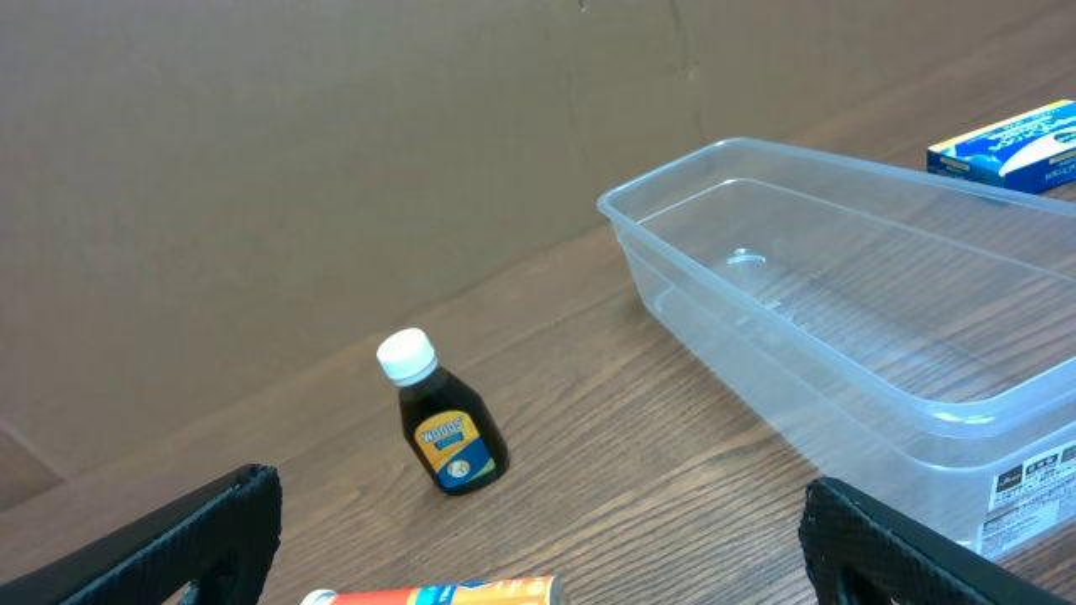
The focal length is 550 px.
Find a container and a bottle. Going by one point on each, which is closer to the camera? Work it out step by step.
Container: pixel (861, 284), depth ≈ 36.9 cm
Bottle: pixel (454, 437), depth ≈ 32.6 cm
Depths: 32.6 < 36.9
Answer: bottle
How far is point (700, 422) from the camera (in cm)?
33.1
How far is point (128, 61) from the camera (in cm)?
45.6
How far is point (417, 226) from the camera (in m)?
0.581
